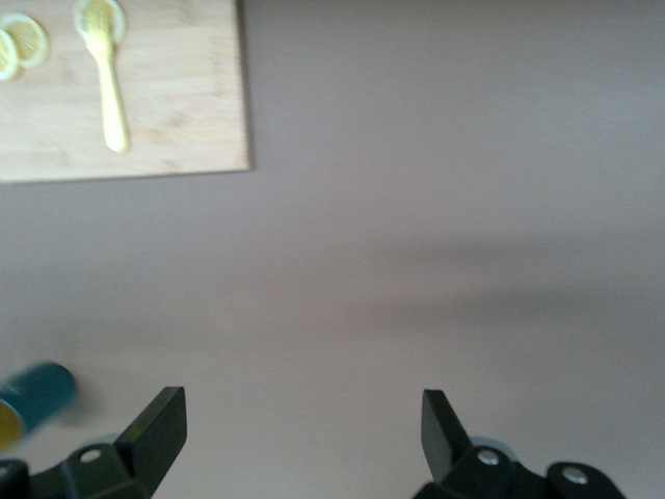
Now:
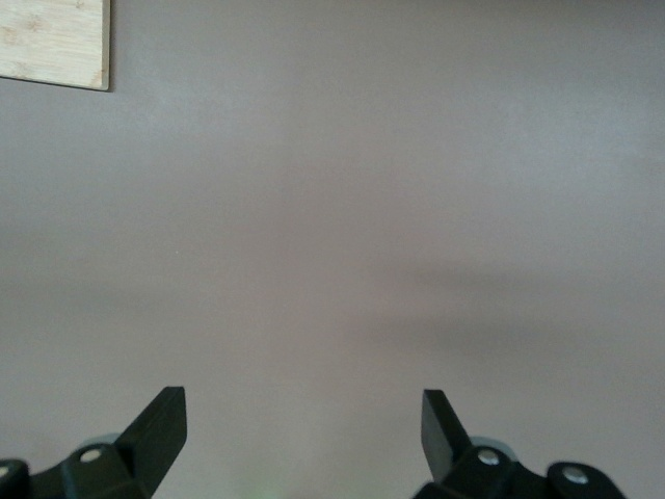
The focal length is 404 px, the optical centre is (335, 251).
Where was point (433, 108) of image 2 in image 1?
[599, 125]
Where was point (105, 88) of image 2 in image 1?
[249, 169]
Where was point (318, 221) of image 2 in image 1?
[483, 266]
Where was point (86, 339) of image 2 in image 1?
[255, 419]
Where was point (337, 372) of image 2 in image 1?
[521, 423]
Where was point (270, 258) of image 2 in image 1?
[436, 312]
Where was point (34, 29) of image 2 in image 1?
[179, 126]
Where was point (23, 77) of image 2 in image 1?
[172, 173]
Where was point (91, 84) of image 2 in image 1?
[236, 167]
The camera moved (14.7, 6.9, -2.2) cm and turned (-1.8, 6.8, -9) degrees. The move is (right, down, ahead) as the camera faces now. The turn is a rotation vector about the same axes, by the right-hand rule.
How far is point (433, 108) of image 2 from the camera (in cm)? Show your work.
Same point in image 1: (599, 125)
Lens distortion: small
With the camera's turn undone = (599, 125) rotated by (1.8, -6.8, 9) degrees = (553, 157)
Disparity in x = 553 - 433 = 120 px
Pixels from centre = 553 - 335 = 218 px
Depth = (focal length * move right - pixels from centre * move ahead) / disparity = (404 * 14.7 - 218 * (-2.2)) / 120 = (5938.8 - (-479.6)) / 120 = 6418.4 / 120 = 53.5 cm
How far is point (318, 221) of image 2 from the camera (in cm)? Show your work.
Same point in image 1: (483, 266)
Lens distortion: small
With the camera's turn undone = (483, 266) rotated by (1.8, -6.8, 9) degrees = (428, 271)
Disparity in x = 428 - 318 = 110 px
Pixels from centre = 428 - 335 = 93 px
Depth = (focal length * move right - pixels from centre * move ahead) / disparity = (404 * 14.7 - 93 * (-2.2)) / 110 = (5938.8 - (-204.6)) / 110 = 6143.4 / 110 = 55.8 cm
